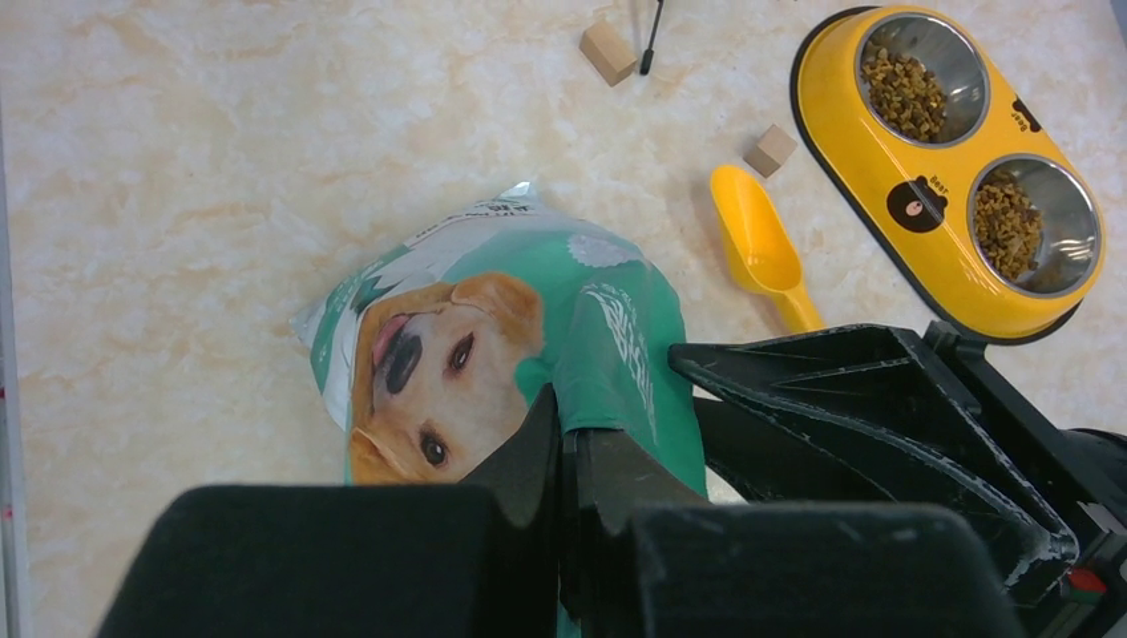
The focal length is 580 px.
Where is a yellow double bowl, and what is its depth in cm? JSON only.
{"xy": [905, 180], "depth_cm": 52.0}
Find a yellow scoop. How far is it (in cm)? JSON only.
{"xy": [764, 265], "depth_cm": 50.5}
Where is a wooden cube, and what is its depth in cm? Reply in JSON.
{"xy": [604, 47], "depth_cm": 51.8}
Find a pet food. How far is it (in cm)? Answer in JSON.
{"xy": [905, 92], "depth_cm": 56.7}
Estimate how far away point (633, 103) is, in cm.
54.0
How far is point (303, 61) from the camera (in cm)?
50.1
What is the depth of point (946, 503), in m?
0.14
